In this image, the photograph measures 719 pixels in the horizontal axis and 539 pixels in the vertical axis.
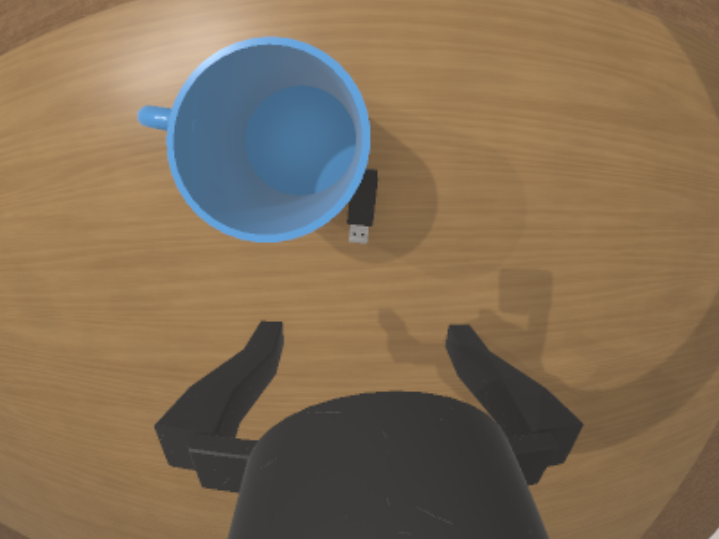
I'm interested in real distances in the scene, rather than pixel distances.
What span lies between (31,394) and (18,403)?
45mm

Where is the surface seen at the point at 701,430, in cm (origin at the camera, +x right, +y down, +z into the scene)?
(49.7, 22.9, 35.0)

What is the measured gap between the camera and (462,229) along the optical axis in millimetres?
249

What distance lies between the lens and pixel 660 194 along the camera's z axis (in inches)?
9.56

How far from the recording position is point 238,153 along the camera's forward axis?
8.14 inches

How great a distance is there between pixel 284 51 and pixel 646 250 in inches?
12.25

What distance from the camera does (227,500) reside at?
0.342 m

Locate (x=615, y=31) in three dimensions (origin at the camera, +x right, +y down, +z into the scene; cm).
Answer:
(19.9, -17.7, 20.1)

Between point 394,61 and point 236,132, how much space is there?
108 millimetres

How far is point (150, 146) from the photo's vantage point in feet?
0.733

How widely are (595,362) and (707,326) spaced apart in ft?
0.557

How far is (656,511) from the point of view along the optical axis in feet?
1.363

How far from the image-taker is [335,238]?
24.9 centimetres

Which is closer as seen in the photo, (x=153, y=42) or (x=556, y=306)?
(x=153, y=42)

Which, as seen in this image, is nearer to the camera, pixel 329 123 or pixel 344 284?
pixel 329 123

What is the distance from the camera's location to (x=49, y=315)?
26.5 centimetres

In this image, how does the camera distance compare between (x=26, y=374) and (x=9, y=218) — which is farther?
(x=26, y=374)
